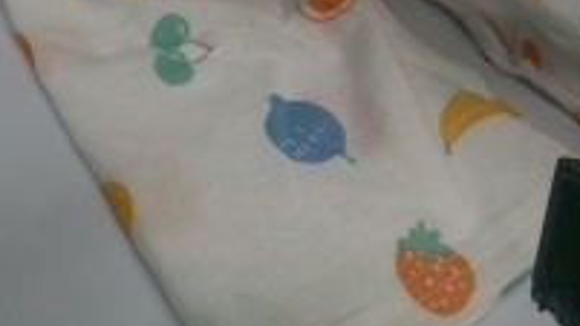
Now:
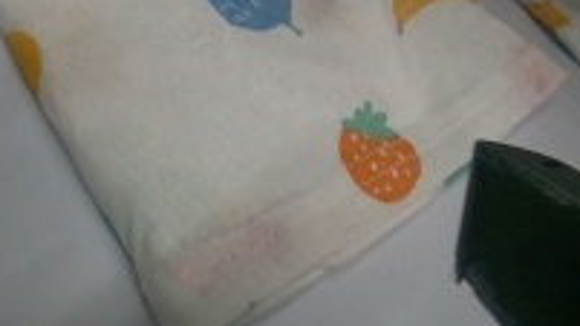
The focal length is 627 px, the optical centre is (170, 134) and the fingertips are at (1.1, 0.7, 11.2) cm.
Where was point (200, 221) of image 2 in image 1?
out of view
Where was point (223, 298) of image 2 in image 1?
out of view
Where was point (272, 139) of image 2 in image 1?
[333, 262]
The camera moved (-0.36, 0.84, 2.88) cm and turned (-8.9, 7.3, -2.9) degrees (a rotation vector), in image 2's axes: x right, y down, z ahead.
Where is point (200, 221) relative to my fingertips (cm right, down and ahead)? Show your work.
In image 1: out of view, so can't triangulate
Depth by eye: about 13.4 cm
Right of the camera = (x - centre x) * depth / focal length = (200 - 170) * 13.4 / 627 = 0.6 cm
Down from the camera = (y - centre y) * depth / focal length = (221 - 134) * 13.4 / 627 = 1.9 cm
Offset = (right, down, depth) - fingertips = (0.6, 1.9, 13.4) - (1.1, 0.7, 11.2) = (-0.5, 1.2, 2.2) cm
Between the fingers? no
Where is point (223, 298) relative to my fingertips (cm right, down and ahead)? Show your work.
In image 1: out of view, so can't triangulate
Depth by eye: about 12.4 cm
Right of the camera = (x - centre x) * depth / focal length = (223 - 170) * 12.4 / 627 = 1.0 cm
Down from the camera = (y - centre y) * depth / focal length = (298 - 134) * 12.4 / 627 = 3.2 cm
Offset = (right, down, depth) - fingertips = (1.0, 3.2, 12.4) - (1.1, 0.7, 11.2) = (-0.1, 2.5, 1.2) cm
Between the fingers? no
